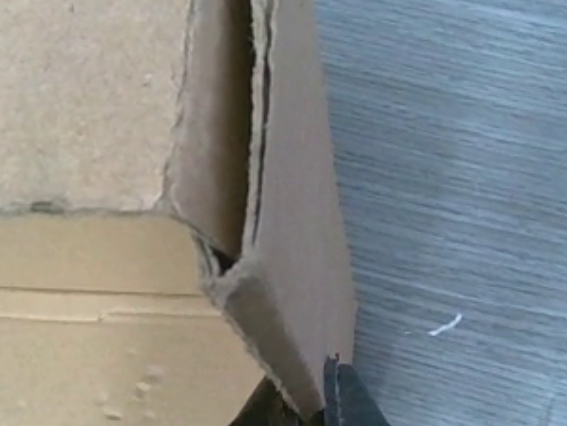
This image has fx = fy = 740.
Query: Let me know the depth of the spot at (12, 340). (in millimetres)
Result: 245 mm.
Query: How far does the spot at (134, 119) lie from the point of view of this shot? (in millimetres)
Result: 65 mm.
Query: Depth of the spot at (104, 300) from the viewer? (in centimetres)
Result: 24.3 cm.
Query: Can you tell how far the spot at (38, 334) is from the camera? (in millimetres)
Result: 245 mm.
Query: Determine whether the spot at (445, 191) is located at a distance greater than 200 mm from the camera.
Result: Yes.
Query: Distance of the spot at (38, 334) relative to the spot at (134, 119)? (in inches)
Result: 7.8 in.
